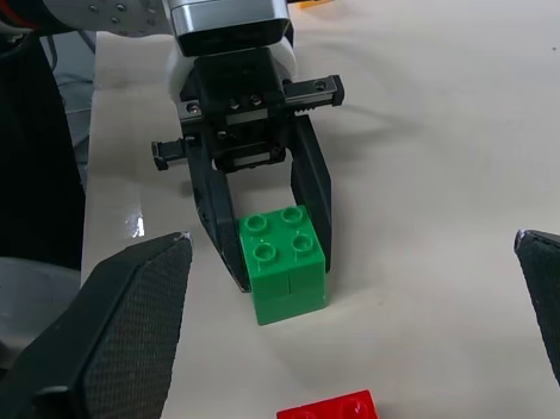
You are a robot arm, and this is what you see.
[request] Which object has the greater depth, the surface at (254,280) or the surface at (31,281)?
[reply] surface at (31,281)
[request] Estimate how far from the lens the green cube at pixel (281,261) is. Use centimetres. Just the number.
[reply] 18.0
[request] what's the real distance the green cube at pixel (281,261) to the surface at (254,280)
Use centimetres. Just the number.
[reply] 1.2
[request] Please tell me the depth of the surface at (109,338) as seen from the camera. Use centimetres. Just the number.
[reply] 6.5
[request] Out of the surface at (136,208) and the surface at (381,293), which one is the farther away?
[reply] surface at (136,208)
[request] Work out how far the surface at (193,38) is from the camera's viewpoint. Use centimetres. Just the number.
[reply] 17.4
